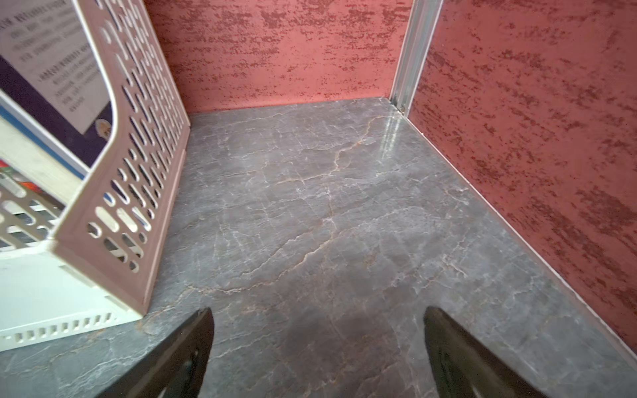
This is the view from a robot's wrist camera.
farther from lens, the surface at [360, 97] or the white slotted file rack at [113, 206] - the surface at [360, 97]
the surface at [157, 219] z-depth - 20.7cm
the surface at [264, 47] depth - 36.4cm
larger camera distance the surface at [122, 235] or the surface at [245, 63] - the surface at [245, 63]
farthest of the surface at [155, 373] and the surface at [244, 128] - the surface at [244, 128]
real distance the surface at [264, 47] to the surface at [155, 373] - 40.7cm
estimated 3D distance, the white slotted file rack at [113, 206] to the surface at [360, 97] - 43.0cm
